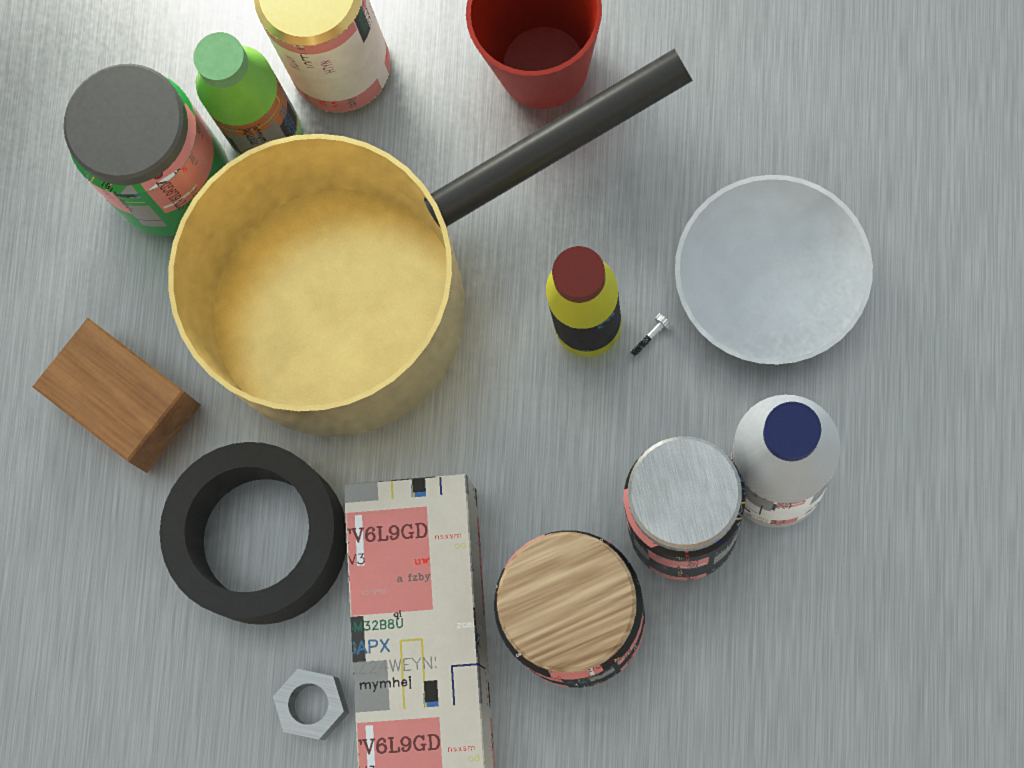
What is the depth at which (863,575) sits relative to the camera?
1.143 meters

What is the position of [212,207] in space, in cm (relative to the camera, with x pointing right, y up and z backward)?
(-18.3, 10.8, -115.2)

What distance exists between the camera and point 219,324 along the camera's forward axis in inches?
47.49

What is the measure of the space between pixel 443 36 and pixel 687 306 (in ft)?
0.832

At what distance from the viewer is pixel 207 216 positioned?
1.153 meters

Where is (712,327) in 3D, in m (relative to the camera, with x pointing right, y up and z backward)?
(0.124, 0.035, -1.163)

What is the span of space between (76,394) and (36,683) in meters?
0.182

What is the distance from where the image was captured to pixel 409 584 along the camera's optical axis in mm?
1100

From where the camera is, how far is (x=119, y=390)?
1160mm

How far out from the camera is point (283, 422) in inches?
45.81

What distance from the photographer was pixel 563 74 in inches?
45.12

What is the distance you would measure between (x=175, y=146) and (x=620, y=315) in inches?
11.35

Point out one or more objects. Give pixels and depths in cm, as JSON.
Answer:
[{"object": "bottle", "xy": [785, 458], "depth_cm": 99.8}, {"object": "block", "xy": [116, 396], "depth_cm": 115.9}]

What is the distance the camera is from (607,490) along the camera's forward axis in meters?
1.167

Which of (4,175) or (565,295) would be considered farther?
(4,175)

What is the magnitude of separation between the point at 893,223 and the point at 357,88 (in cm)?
35.0

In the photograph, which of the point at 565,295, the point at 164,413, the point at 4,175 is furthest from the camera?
the point at 4,175

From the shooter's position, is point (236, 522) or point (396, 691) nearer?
point (396, 691)
